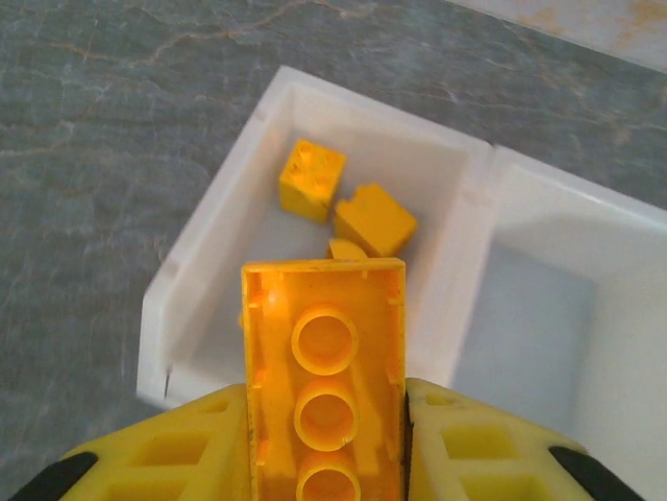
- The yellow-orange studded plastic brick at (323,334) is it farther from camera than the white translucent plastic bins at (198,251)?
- No
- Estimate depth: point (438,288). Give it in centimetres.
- 18.3 centimetres
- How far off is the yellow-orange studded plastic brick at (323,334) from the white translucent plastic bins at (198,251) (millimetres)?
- 118 millimetres
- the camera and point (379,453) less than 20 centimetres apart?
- Yes
